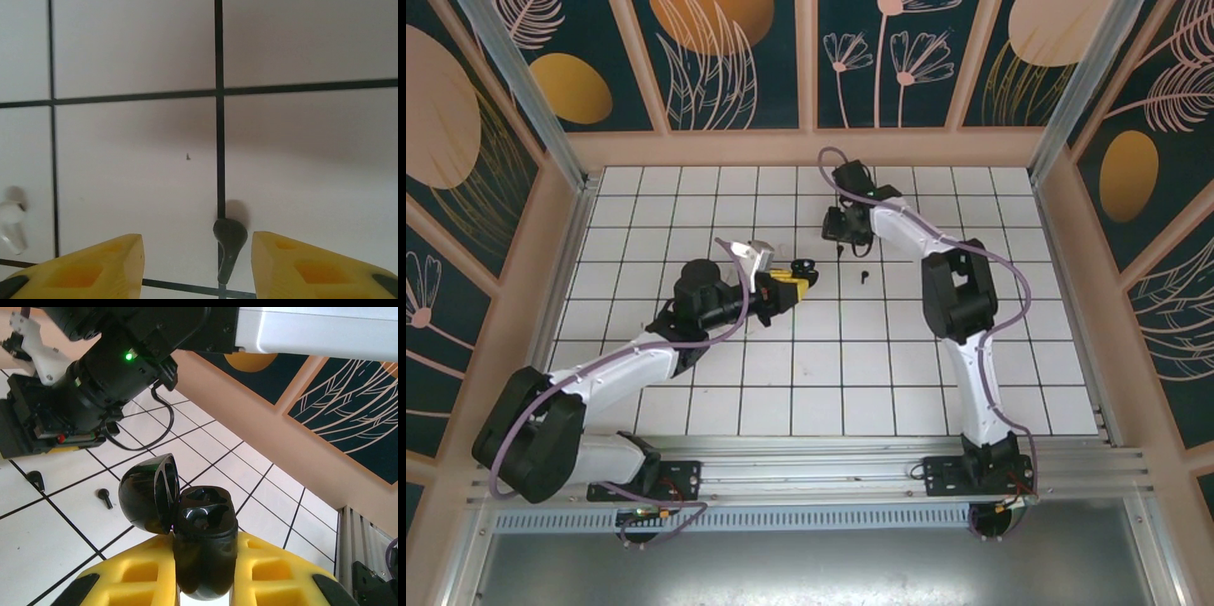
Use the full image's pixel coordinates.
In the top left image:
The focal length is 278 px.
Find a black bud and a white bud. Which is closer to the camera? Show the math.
Black bud: pixel (229, 243), depth ≈ 12.9 cm
White bud: pixel (10, 219), depth ≈ 17.2 cm
Depths: 12.9 < 17.2
Closer: black bud
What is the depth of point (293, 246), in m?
0.08
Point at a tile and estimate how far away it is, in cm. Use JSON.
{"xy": [135, 149], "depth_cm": 14.9}
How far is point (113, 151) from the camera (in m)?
0.15
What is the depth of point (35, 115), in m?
0.17
